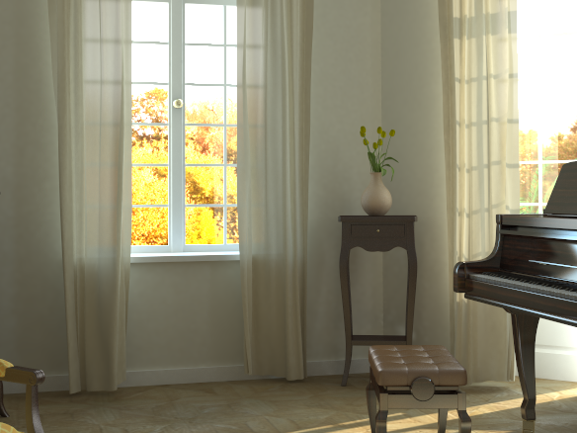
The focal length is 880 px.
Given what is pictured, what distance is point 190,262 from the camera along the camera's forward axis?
5.97 metres

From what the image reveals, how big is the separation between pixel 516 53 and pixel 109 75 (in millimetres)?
2627

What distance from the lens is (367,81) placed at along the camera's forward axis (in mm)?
6248

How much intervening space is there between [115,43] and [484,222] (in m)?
2.67

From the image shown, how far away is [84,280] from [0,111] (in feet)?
4.00

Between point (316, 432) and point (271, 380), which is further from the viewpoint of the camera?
point (271, 380)

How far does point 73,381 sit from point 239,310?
1.19m

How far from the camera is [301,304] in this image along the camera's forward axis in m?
6.03

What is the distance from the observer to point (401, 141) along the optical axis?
20.3 feet

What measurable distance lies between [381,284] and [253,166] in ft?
4.19

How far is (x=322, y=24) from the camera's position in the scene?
6.16 m

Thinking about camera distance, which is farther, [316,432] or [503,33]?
[503,33]

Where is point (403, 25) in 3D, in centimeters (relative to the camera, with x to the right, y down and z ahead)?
(82, -136, 617)

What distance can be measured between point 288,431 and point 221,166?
7.32 ft

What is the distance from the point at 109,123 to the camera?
221 inches

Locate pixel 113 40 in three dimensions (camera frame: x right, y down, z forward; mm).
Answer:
(-1132, -1138, 5615)

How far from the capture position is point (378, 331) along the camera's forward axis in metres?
6.31

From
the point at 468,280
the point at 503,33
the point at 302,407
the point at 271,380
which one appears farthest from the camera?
the point at 271,380

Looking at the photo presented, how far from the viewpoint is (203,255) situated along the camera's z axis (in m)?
5.94

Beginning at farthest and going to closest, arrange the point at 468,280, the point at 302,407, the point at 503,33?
the point at 503,33 → the point at 302,407 → the point at 468,280

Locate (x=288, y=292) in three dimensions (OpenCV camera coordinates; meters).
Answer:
(0.00, 0.50, 5.91)

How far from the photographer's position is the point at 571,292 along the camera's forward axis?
3.72 metres

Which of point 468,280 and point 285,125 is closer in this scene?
point 468,280
